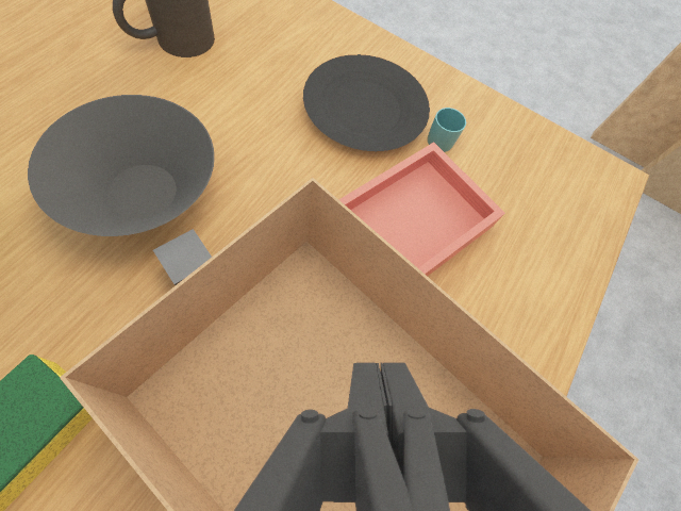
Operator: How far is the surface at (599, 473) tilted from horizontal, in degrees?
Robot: 90
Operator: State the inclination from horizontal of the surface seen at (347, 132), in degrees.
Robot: 21
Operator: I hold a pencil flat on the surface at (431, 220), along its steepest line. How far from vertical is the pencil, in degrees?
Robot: 90
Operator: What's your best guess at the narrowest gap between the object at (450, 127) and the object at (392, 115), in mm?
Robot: 5
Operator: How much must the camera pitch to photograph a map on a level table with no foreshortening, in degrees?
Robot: 26
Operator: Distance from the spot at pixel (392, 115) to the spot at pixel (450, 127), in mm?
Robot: 68
